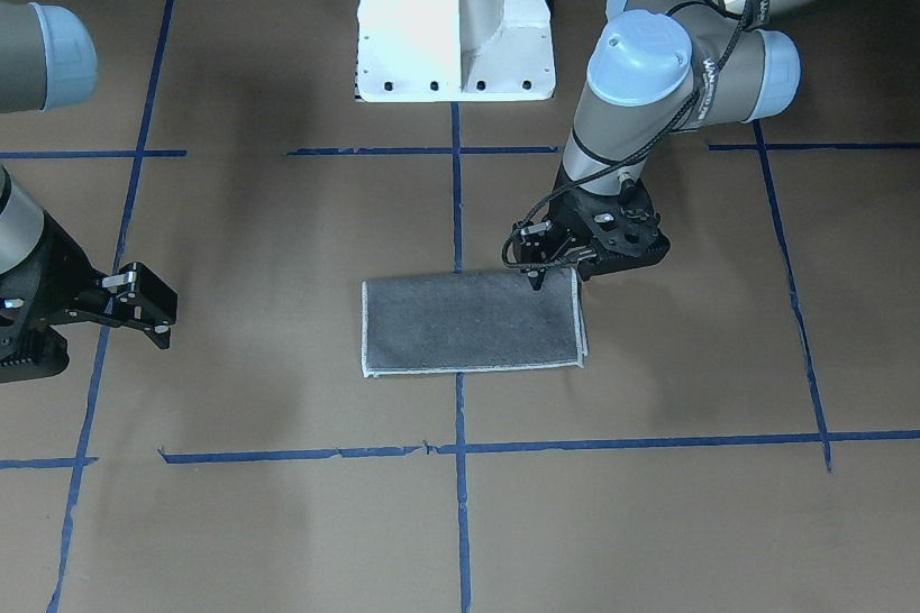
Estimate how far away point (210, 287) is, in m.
0.897
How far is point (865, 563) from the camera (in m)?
0.806
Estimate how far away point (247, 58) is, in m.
1.041
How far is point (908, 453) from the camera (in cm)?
85.2
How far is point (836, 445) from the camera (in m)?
0.853
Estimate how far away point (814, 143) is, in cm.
102.6
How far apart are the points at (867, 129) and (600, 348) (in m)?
0.502
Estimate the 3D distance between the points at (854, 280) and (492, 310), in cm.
44.4
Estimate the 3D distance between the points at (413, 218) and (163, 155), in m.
0.326
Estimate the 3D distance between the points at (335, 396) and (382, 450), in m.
0.083
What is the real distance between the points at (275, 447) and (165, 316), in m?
0.237
